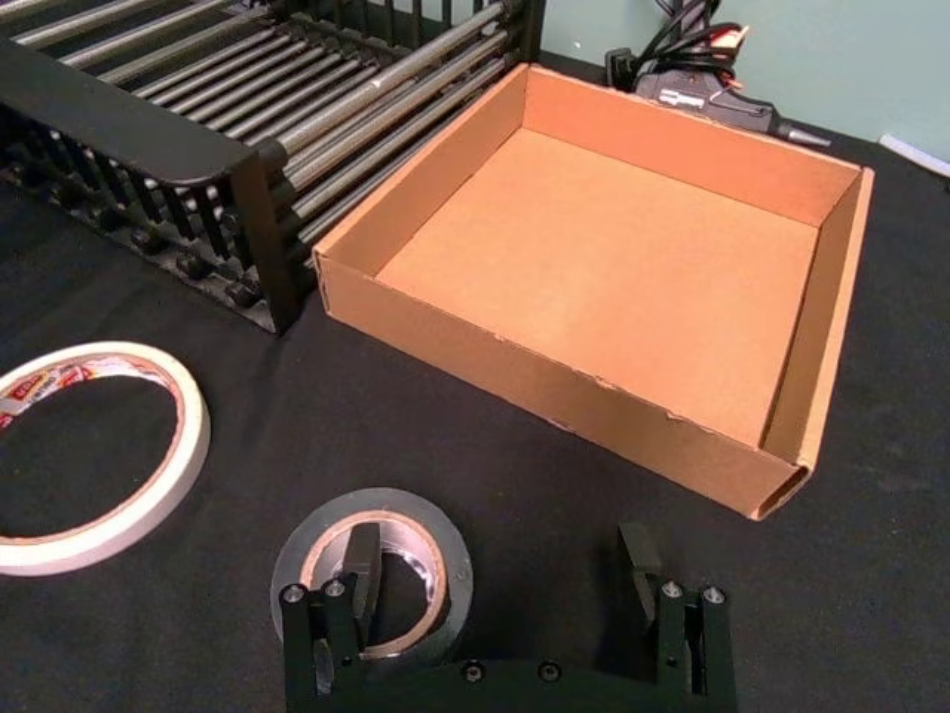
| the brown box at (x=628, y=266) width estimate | 201 millimeters |
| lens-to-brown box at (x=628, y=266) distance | 298 millimeters |
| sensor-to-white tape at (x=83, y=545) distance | 191 millimeters |
